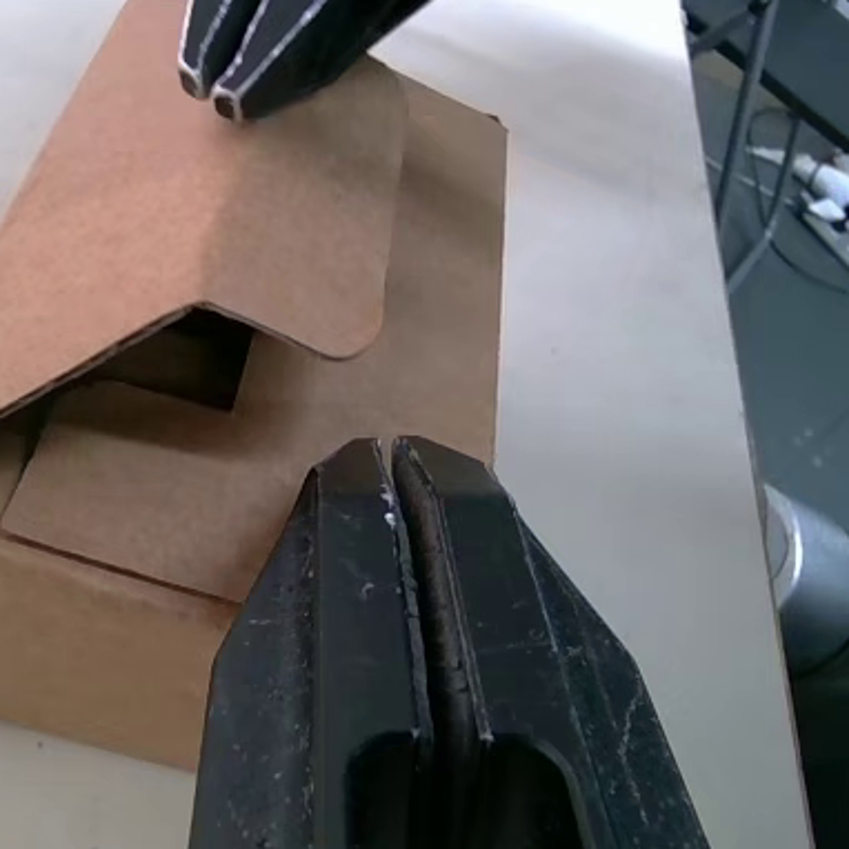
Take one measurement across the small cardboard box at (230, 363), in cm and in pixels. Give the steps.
Actual size ≈ 11.0 cm
Endpoints: (28, 726), (392, 74)
Size in pixels = √((392 - 28)² + (726 - 74)²) = 747 px
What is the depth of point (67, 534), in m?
0.092
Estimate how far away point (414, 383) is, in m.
0.115
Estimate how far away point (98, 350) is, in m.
0.087
